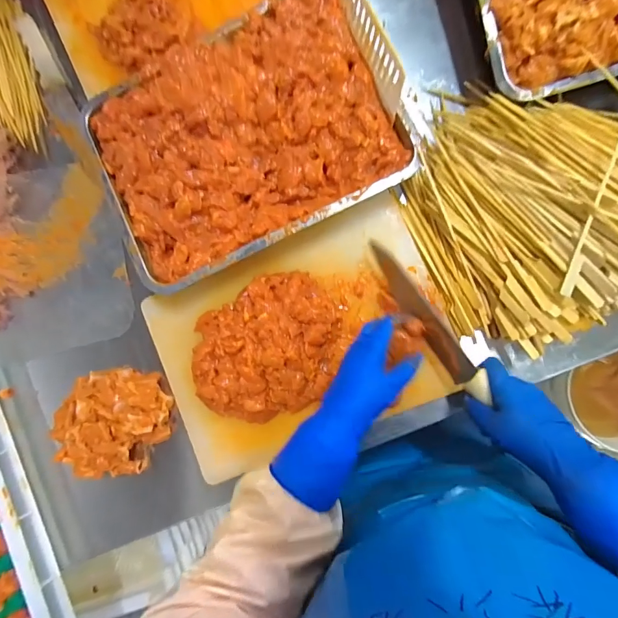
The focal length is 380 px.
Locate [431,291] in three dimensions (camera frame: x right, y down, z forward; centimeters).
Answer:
(15.9, -2.3, 49.1)

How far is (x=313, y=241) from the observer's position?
53.9 cm

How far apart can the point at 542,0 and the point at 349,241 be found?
0.335m

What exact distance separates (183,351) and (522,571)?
0.444m

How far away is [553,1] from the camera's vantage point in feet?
1.351

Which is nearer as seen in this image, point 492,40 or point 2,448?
point 492,40

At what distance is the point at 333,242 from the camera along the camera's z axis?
533mm

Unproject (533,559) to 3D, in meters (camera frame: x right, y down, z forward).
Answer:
(0.142, 0.158, 0.239)

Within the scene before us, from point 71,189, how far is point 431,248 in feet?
1.753

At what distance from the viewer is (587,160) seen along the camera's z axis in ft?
1.309

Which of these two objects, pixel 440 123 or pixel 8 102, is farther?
pixel 8 102

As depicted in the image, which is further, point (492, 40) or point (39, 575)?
point (39, 575)

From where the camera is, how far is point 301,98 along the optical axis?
1.554 ft

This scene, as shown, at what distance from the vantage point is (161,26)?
542mm

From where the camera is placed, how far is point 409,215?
50.3cm

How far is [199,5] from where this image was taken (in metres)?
0.557

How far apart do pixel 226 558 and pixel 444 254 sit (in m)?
0.404

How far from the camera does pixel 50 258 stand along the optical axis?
1.898 ft

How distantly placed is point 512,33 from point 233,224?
38.9 cm

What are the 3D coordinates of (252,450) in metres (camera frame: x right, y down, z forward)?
(-0.076, 0.192, 0.513)

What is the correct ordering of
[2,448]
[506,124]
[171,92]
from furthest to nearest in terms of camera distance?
[2,448]
[171,92]
[506,124]

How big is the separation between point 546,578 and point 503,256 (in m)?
0.315

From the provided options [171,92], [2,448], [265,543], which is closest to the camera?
[265,543]
